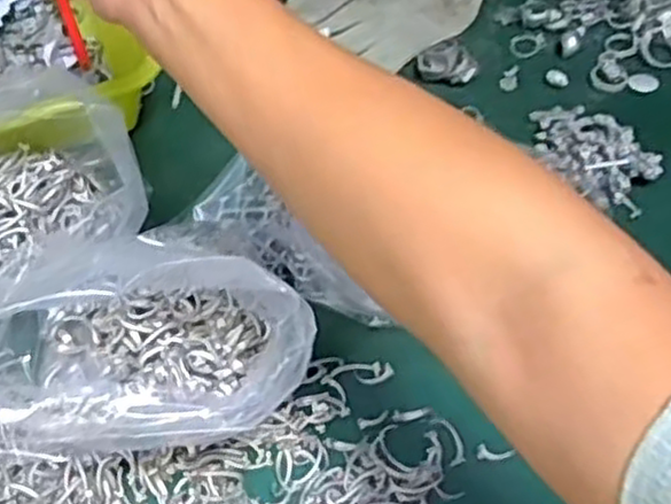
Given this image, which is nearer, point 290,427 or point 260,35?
point 260,35

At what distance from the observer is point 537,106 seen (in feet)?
2.080

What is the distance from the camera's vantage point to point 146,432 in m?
0.373

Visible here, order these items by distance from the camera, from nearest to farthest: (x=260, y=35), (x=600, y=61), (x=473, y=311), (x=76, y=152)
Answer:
(x=473, y=311), (x=260, y=35), (x=76, y=152), (x=600, y=61)

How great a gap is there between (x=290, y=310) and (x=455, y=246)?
0.100 m

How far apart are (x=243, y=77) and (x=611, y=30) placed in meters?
0.431

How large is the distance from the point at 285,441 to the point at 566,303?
23.0 cm

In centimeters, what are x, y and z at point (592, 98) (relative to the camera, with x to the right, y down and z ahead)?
(17.6, -10.6, 63.9)

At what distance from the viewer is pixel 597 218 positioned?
296 mm

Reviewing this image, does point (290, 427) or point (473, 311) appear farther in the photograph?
point (290, 427)

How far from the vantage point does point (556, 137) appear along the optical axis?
60.7 cm

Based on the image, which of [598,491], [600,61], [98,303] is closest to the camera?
[598,491]

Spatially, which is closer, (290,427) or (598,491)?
(598,491)

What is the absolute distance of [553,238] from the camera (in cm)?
28.4

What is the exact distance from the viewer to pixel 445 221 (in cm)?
29.8

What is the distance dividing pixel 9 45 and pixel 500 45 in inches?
15.04

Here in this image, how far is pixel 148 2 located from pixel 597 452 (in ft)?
0.845

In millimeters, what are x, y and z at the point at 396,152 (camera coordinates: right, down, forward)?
(19, -35, 307)

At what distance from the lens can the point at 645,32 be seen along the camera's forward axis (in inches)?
26.82

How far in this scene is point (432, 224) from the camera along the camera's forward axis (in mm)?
301

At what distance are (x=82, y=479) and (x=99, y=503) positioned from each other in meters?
0.017

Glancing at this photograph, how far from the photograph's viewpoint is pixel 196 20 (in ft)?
1.164

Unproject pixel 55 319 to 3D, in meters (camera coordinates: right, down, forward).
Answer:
(-0.159, 0.038, 0.441)
